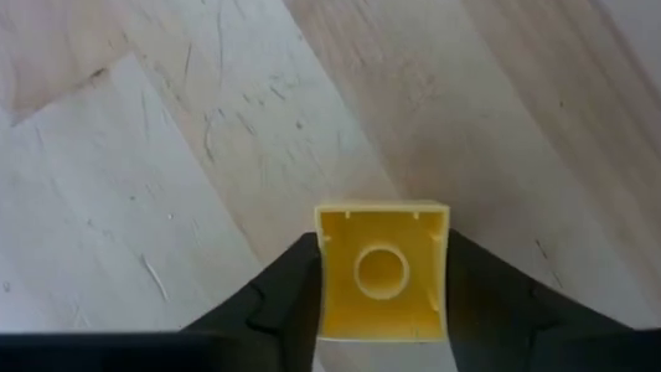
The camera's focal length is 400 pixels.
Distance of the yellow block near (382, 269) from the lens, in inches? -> Around 3.9 in.
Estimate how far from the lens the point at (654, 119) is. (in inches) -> Around 4.3 in.
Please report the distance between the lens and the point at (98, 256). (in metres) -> Around 0.124 m.
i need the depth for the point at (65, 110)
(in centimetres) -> Around 12.3 cm.
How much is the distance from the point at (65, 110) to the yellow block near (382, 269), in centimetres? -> Around 10.6 cm.
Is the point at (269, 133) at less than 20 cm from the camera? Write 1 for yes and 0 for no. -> 1
